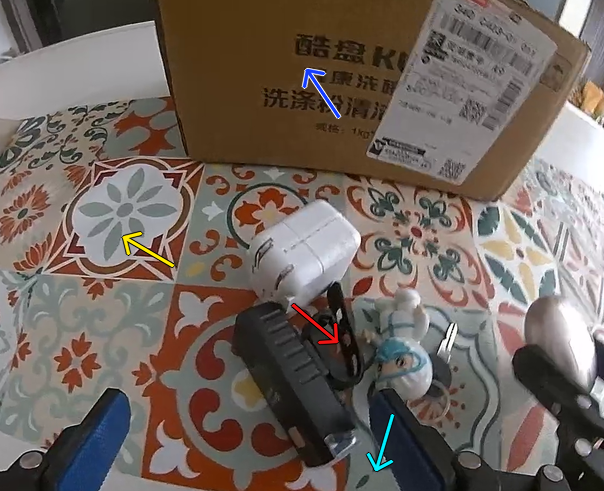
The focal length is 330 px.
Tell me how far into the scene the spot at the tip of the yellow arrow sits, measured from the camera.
17.8 cm

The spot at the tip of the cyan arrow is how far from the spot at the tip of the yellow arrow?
18.6 cm

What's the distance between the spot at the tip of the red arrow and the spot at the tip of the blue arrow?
13.8 cm

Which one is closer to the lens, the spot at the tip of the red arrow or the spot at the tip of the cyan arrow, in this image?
the spot at the tip of the cyan arrow

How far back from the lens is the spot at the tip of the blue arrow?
15.7 cm

